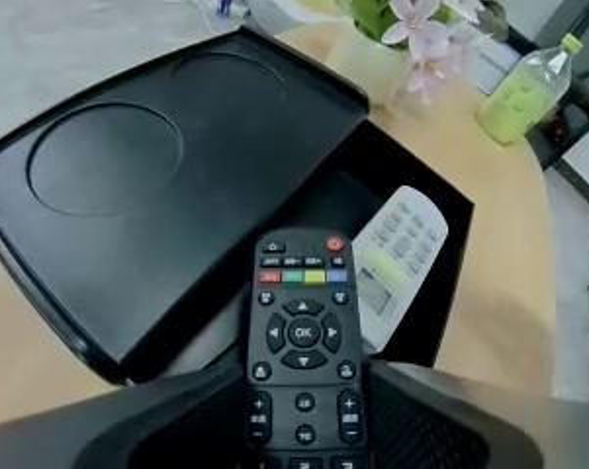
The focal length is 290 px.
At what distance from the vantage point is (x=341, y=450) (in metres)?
0.083

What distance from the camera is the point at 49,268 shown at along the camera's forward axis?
104 millimetres

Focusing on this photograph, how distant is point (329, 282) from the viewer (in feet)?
0.366

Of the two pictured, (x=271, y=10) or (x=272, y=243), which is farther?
(x=271, y=10)

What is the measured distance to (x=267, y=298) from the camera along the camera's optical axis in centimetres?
10.9

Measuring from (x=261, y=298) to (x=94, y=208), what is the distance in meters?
0.089

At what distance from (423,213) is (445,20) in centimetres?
21.1

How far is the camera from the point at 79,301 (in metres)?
0.102

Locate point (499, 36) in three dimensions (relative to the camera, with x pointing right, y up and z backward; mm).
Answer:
(1165, 1122, -1273)

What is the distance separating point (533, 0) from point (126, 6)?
2198 millimetres

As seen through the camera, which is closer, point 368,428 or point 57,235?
point 368,428

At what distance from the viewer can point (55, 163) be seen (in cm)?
12.6

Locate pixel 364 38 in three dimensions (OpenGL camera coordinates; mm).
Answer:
(80, 225, -294)

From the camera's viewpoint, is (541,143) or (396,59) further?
(541,143)

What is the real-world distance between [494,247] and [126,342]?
0.347m

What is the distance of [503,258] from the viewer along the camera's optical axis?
290mm

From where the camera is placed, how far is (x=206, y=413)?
0.244 feet

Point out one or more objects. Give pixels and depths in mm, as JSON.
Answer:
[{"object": "white remote", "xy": [398, 247], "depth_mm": 187}]
